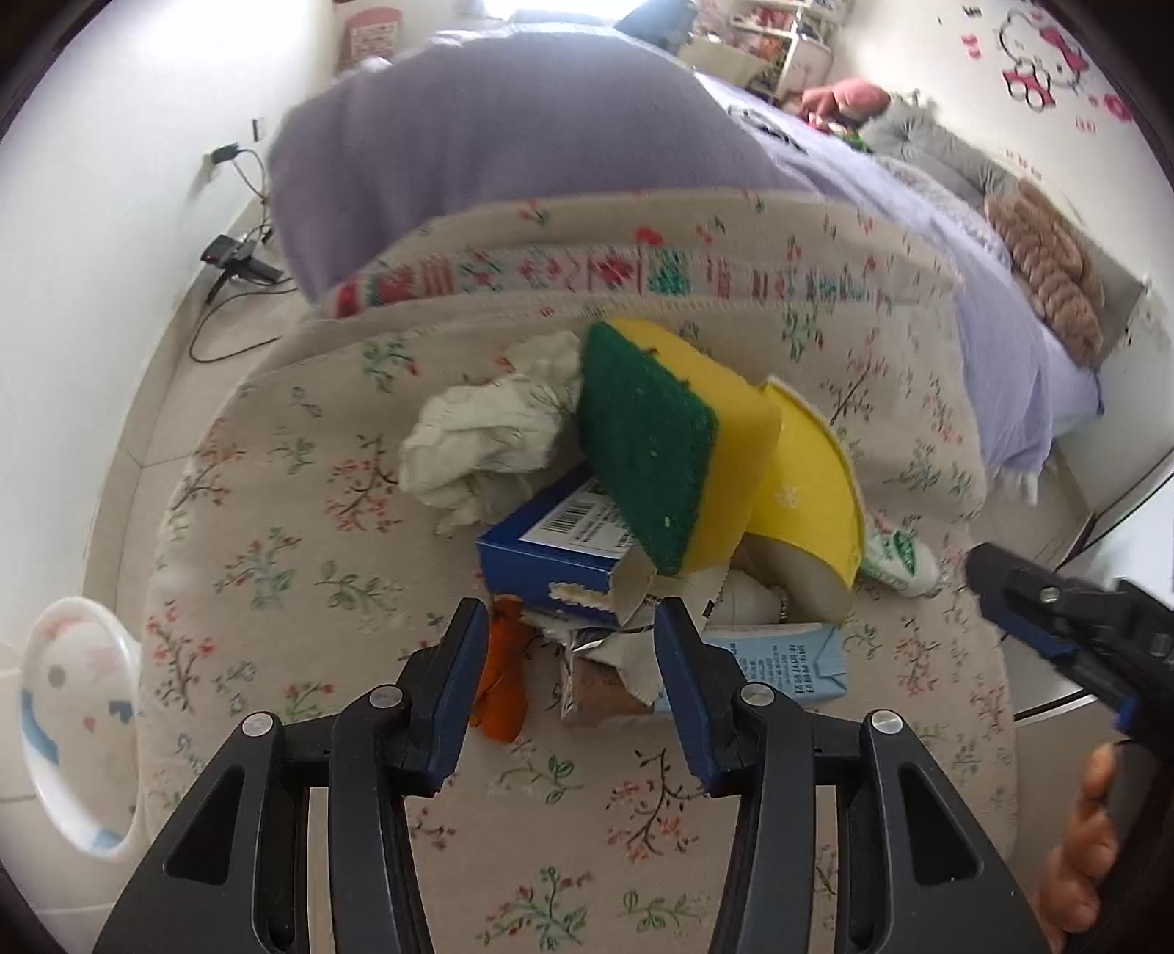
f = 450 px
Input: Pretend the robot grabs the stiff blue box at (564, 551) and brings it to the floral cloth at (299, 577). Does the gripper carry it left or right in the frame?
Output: left
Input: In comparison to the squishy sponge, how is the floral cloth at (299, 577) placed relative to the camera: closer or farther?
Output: farther
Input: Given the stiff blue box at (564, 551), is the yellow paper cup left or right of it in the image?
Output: right
